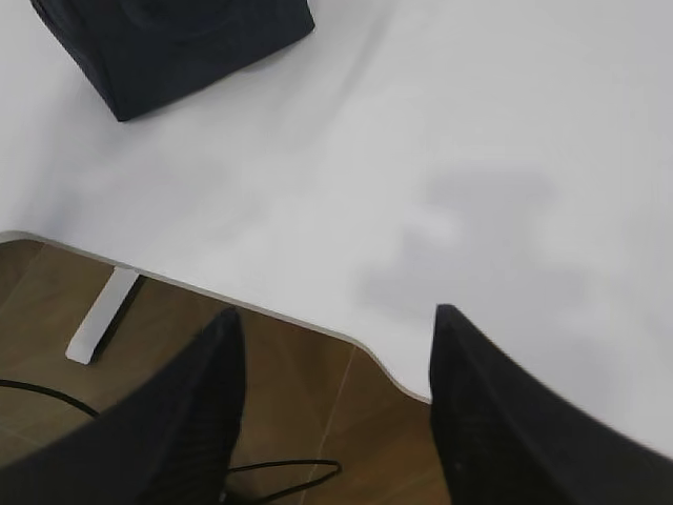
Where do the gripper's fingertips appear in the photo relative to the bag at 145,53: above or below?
below
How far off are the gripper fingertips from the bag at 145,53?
roughly 17.7 inches
